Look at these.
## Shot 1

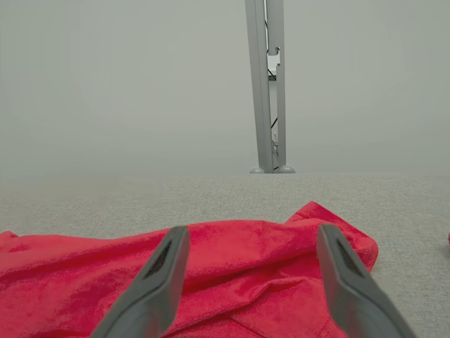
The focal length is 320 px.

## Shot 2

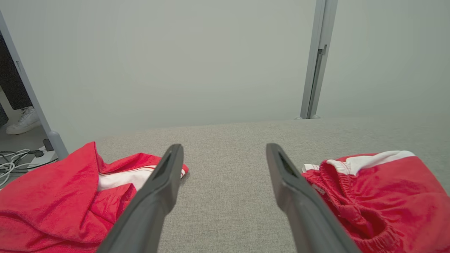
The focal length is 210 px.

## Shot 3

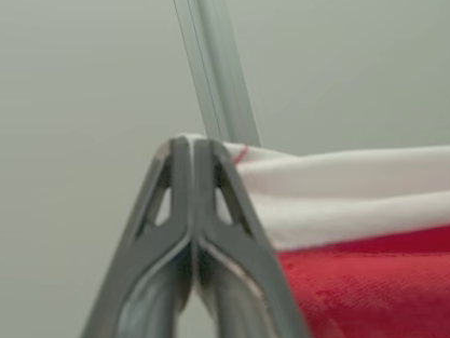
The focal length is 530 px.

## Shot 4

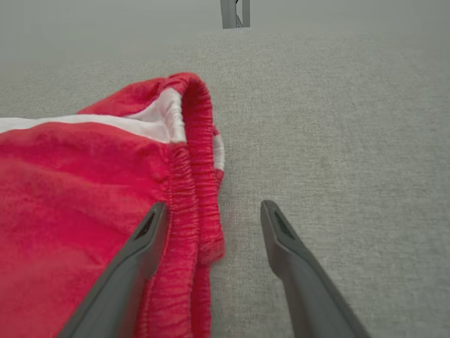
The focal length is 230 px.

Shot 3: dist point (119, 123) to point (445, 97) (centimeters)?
49.0 cm

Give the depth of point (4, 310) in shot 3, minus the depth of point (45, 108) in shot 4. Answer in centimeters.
36.8 cm

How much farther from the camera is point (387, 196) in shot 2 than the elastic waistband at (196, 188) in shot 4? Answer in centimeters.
10.8 cm

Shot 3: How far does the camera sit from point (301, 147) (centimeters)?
70.4 cm

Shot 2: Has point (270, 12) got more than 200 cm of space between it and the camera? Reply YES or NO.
NO

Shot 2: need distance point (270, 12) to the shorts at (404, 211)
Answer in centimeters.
63.4 cm

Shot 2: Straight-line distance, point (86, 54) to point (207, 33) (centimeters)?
40.5 cm

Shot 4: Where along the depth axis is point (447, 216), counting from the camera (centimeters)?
11.6 cm

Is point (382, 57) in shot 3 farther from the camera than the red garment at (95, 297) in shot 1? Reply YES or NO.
YES

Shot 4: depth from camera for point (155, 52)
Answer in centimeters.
27.3 cm

